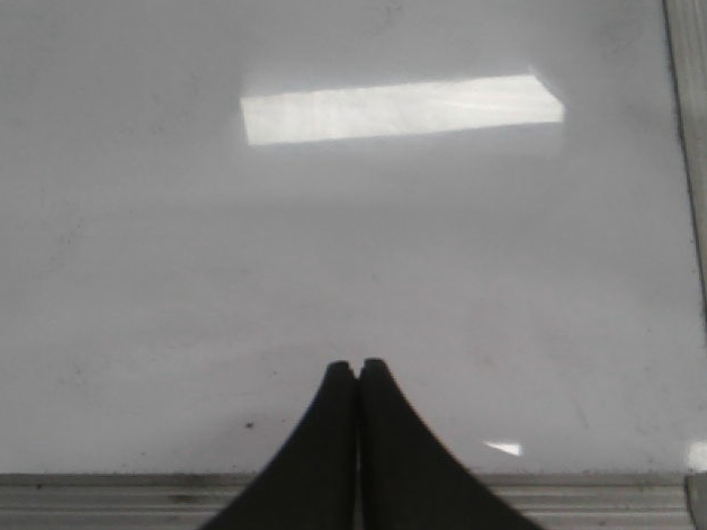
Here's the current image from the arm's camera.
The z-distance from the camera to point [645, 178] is sixteen centimetres.
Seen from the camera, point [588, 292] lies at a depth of sixteen centimetres.
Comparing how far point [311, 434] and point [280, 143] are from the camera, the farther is point [280, 143].
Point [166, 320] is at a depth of sixteen centimetres.
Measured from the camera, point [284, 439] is sixteen centimetres away.
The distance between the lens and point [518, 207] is sixteen centimetres.
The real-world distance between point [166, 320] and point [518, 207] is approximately eleven centimetres.
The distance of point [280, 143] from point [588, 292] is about ten centimetres.
